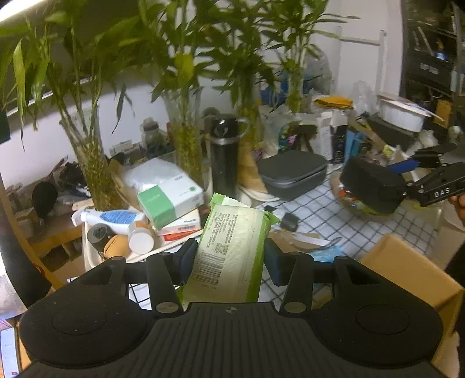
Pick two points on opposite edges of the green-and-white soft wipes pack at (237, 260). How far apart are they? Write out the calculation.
Real size ≈ 4.3 cm
Edge pixels: (198, 248), (262, 268)
Size in pixels = √((262 - 198)² + (268 - 248)²) = 67 px
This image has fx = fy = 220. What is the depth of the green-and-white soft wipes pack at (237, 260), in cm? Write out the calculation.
Depth = focal length · real size / size in pixels = 220 · 4.3 / 67 = 14.1 cm
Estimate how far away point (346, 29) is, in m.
0.902
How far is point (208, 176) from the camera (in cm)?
68.9
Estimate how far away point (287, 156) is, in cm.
63.6
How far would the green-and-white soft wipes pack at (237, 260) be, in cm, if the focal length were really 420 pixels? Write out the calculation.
Depth = focal length · real size / size in pixels = 420 · 4.3 / 67 = 27.0 cm
